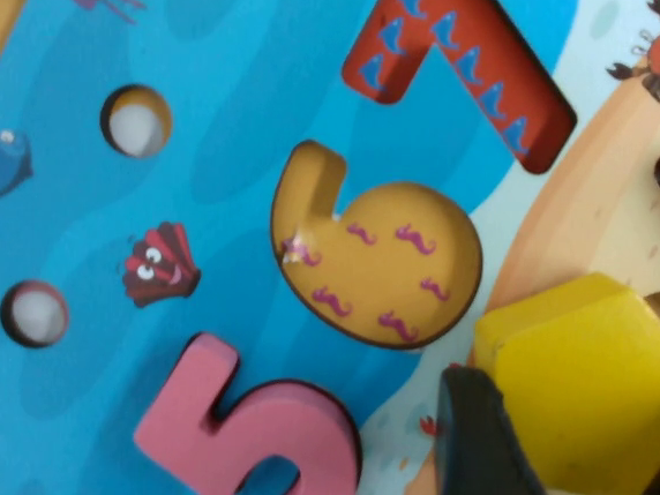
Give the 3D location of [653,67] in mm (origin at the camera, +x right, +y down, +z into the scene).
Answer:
(56, -31, 124)

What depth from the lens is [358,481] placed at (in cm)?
13.3

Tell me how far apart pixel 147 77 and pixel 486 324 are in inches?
2.94

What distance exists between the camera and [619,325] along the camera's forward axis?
111 millimetres

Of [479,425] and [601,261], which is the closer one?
[479,425]

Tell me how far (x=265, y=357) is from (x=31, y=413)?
4.6 cm

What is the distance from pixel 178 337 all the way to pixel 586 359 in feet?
0.235

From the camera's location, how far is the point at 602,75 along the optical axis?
124 millimetres

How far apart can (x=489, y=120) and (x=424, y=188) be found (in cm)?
1.7

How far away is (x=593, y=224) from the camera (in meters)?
0.127

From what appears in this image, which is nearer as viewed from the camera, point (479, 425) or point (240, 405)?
point (479, 425)

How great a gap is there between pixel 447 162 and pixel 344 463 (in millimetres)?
57

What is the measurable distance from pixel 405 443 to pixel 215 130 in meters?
0.068

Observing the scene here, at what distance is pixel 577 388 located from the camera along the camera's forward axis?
113 millimetres

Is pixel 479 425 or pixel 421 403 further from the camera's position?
pixel 421 403

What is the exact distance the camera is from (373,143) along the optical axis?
0.126 metres

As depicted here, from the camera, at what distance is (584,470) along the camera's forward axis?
11.7cm

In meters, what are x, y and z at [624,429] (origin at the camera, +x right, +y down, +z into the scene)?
(0.047, 0.029, 0.114)

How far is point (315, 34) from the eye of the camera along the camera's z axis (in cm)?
12.5

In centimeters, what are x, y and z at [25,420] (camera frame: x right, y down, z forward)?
(-5.8, 3.3, 13.4)

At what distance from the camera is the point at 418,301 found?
134 millimetres
